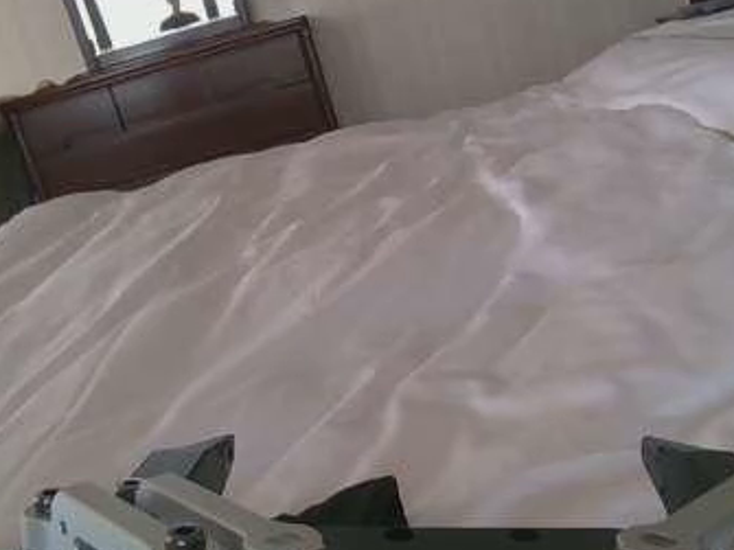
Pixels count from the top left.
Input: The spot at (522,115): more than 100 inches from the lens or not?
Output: nope
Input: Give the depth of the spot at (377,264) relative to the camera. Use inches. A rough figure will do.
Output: 30
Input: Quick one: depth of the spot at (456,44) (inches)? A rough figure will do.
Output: 141
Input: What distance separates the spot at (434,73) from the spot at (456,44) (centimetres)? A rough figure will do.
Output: 15
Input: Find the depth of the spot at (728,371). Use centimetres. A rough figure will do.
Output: 44
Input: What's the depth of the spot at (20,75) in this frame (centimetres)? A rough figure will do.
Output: 357
